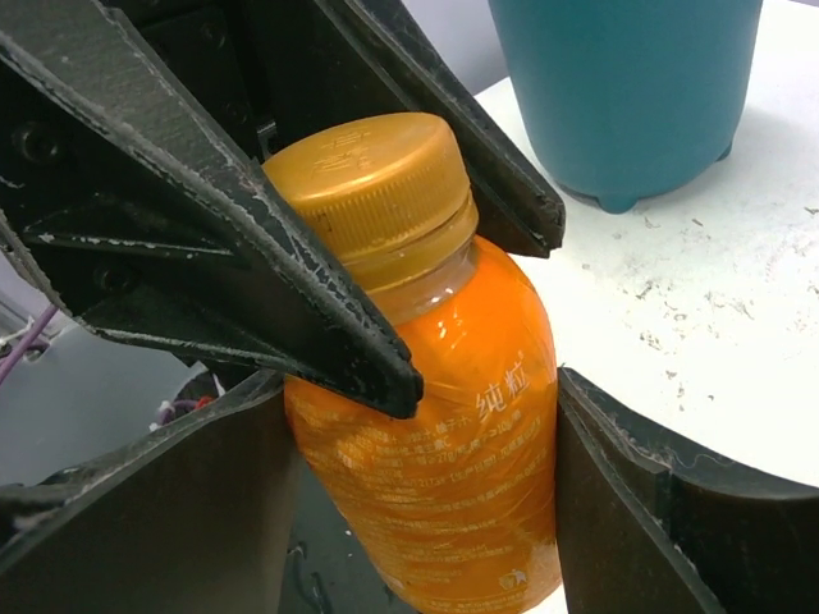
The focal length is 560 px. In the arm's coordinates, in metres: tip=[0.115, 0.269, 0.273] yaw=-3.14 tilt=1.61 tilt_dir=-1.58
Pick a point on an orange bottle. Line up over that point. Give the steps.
Orange bottle: at (437, 479)
Going straight down, the gripper lands at: (423, 374)
Gap right in the image: about 0.010 m
Gap up in the image: about -0.041 m
Image right, in the arm's axes = (cos(yaw), sin(yaw)) = (cos(-3.14), sin(-3.14)) = (-1.000, -0.002)
Image up, in the arm's axes = (-sin(yaw), cos(yaw)) = (0.002, -1.000)
Move = gap right * image right + gap up * image up = 0.010 * (-1.000, -0.002) + (-0.041) * (0.002, -1.000) = (-0.010, 0.041) m
New position = tip + move = (0.115, 0.269) + (-0.010, 0.041) = (0.105, 0.310) m
Distance to move = sqrt((-0.010)^2 + 0.041^2) = 0.042 m
Lined up before the move (within 0.02 m)? 0.042 >= 0.02, so no
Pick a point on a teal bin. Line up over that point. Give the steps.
Teal bin: at (628, 67)
Going straight down, the gripper lands at: (423, 374)
Gap right in the image: about 0.123 m
Gap up in the image: about 0.330 m
Image right, in the arm's axes = (cos(yaw), sin(yaw)) = (cos(-3.14), sin(-3.14)) = (-1.000, -0.002)
Image up, in the arm's axes = (-sin(yaw), cos(yaw)) = (0.002, -1.000)
Move = gap right * image right + gap up * image up = 0.123 * (-1.000, -0.002) + 0.330 * (0.002, -1.000) = (-0.122, -0.330) m
New position = tip + move = (0.115, 0.269) + (-0.122, -0.330) = (-0.007, -0.061) m
Distance to move = sqrt((-0.122)^2 + (-0.330)^2) = 0.352 m
Lined up before the move (within 0.02 m)? 0.352 >= 0.02, so no
